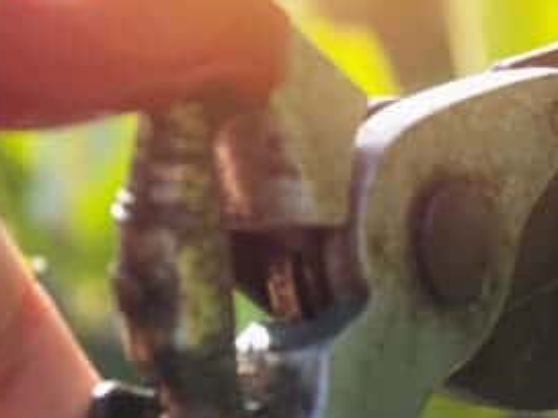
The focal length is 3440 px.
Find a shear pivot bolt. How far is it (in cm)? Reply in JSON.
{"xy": [458, 242], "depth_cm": 37.1}
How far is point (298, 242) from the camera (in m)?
0.373
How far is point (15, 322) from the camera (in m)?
0.410
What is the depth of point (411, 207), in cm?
37.1
